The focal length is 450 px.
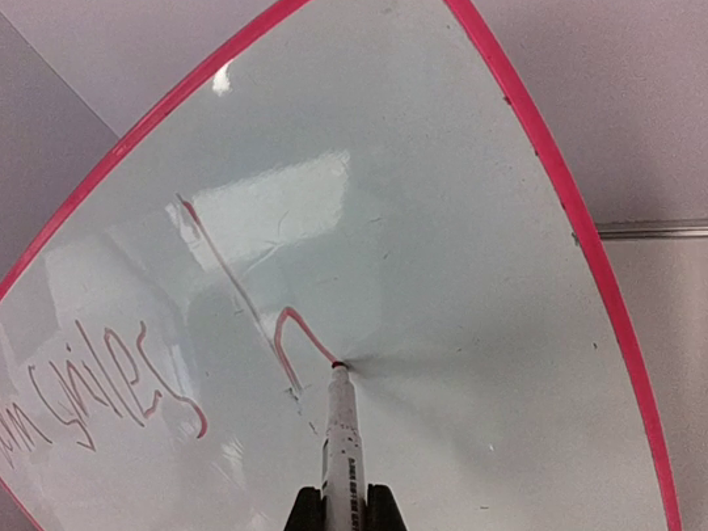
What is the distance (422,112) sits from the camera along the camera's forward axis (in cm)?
10.9

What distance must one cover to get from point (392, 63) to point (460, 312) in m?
0.07

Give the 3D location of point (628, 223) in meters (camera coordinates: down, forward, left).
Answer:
(-0.037, 0.343, -0.239)

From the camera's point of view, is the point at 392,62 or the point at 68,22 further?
the point at 68,22

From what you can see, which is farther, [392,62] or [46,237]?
[46,237]

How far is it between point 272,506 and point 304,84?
0.16m

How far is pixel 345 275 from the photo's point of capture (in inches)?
5.09

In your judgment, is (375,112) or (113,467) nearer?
(375,112)

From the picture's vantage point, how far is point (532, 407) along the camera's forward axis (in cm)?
12.8

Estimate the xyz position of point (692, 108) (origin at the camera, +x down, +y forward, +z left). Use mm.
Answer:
(-113, 246, -241)

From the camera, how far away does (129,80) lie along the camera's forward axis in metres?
0.57

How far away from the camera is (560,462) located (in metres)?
0.13

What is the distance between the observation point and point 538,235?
0.11 meters

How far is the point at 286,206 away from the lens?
12.7 cm

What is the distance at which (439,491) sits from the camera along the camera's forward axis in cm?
14.6

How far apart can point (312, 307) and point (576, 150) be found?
29.9 cm

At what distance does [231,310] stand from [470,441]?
0.09 metres

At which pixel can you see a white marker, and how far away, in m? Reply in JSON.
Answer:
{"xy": [341, 443], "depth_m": 0.107}
